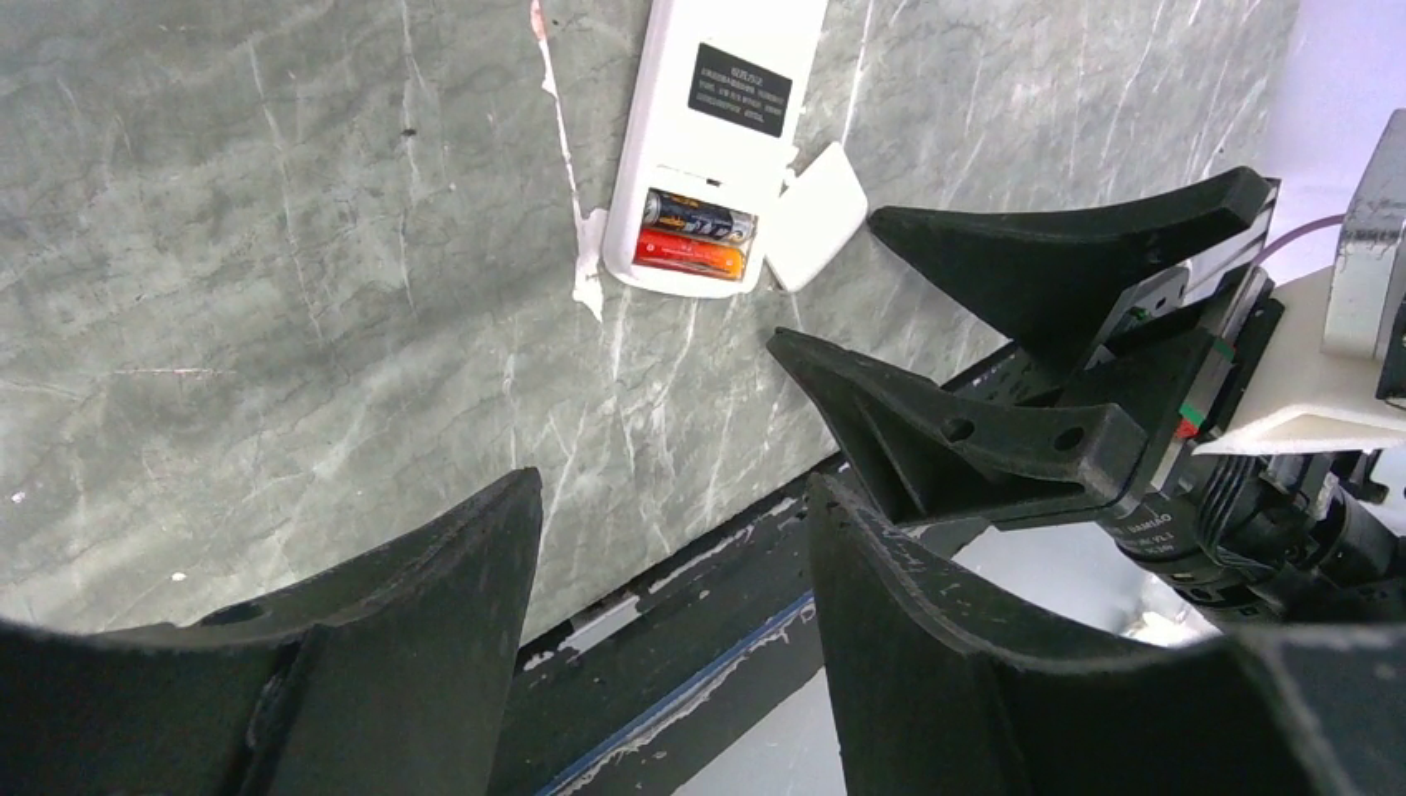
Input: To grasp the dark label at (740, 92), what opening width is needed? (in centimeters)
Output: About 1.6 cm, judging by the image.
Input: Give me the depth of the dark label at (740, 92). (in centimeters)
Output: Roughly 20.3 cm.
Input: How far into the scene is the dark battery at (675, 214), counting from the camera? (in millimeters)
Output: That's 208 mm.
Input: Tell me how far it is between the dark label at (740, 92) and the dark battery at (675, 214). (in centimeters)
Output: Roughly 3.9 cm in a straight line.
